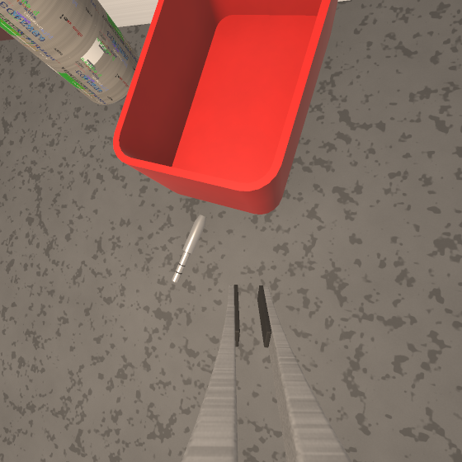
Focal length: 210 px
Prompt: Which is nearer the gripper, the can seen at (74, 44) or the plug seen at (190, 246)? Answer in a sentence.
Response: It's the plug that's closer.

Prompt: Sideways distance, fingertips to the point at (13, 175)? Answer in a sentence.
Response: It's 28 centimetres left.

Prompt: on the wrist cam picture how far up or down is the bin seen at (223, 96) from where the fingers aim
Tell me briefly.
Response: A correction of 11 centimetres up.

